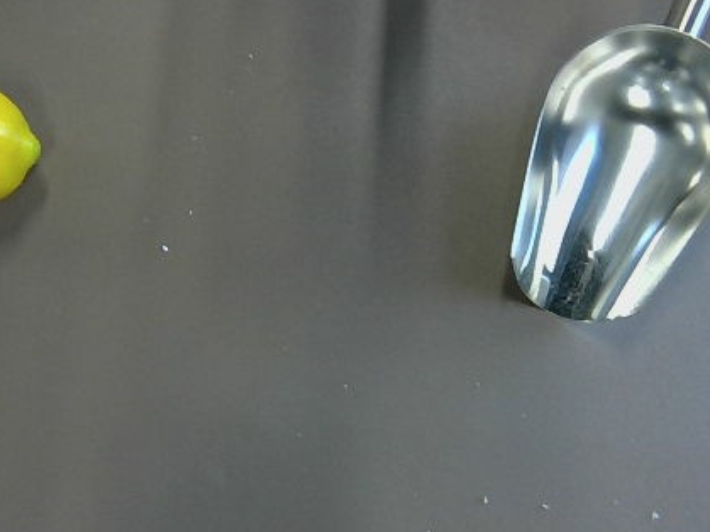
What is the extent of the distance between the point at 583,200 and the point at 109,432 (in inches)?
10.43

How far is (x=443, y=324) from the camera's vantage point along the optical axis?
1.325 feet

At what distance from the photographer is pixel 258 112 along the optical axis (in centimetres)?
43.0

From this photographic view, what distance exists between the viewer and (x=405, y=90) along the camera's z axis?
431 mm

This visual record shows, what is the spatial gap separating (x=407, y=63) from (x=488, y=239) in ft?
0.359

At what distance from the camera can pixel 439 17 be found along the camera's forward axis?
440 millimetres

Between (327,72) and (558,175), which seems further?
(327,72)

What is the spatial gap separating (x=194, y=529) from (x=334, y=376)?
10.1cm

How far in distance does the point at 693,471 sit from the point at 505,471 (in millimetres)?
91

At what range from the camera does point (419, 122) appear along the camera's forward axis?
0.427 m

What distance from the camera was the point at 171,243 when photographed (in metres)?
0.415

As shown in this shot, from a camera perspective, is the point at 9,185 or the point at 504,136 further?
the point at 504,136

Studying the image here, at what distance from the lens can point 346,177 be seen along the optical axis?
0.421 meters

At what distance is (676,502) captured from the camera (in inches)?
15.14

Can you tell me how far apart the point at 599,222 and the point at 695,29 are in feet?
0.349

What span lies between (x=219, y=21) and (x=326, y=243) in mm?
145

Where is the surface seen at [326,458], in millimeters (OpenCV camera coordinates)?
(-14, 95, 391)

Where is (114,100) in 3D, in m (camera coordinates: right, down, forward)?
(-0.134, -0.092, 0.432)

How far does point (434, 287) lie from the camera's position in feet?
1.338

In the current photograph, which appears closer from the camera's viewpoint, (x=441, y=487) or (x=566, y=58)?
(x=441, y=487)

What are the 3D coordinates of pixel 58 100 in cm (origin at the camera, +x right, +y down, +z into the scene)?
(-16.6, -9.3, 43.3)
